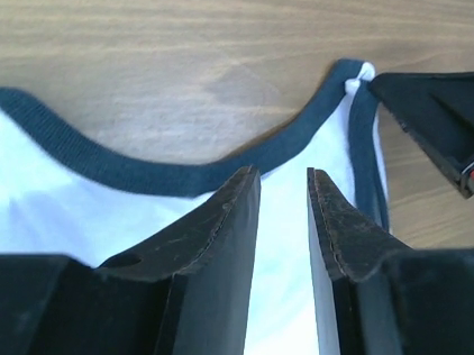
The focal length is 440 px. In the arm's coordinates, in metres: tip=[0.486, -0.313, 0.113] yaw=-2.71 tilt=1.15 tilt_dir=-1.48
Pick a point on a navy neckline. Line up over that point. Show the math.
Navy neckline: pixel (196, 173)
Going straight down, the gripper lands at: (181, 182)
Gap right in the image ≈ 0.005 m
Gap up in the image ≈ 0.004 m
Image right, in the arm's axes = (cos(yaw), sin(yaw)) = (cos(-2.71), sin(-2.71)) = (-0.908, -0.418)
Image up, in the arm's axes = (-sin(yaw), cos(yaw)) = (0.418, -0.908)
Move = gap right * image right + gap up * image up = 0.005 * (-0.908, -0.418) + 0.004 * (0.418, -0.908) = (-0.003, -0.006) m
Goal = tip + move = (0.486, -0.313) + (-0.003, -0.006) = (0.483, -0.319) m
Length of the move = sqrt((-0.003)^2 + (-0.006)^2) = 0.007 m
Lined up already (within 0.02 m)? 0.007 < 0.02, so yes
